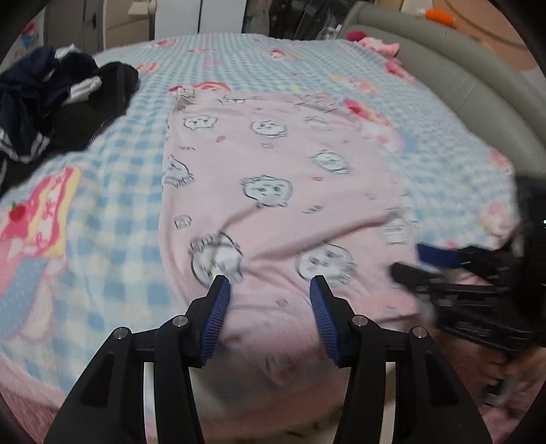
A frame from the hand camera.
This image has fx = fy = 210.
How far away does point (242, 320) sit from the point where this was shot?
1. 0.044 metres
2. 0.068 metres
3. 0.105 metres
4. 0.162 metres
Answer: 3. 0.105 metres
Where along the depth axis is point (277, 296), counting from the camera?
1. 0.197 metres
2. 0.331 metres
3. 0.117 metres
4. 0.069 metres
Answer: 3. 0.117 metres
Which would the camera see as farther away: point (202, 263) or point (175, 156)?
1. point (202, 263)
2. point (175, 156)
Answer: 2. point (175, 156)
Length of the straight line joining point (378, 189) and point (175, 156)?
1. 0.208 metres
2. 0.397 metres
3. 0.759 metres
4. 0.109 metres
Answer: 1. 0.208 metres
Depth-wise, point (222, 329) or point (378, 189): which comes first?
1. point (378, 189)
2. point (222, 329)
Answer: 2. point (222, 329)
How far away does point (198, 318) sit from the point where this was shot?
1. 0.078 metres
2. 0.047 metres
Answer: 1. 0.078 metres
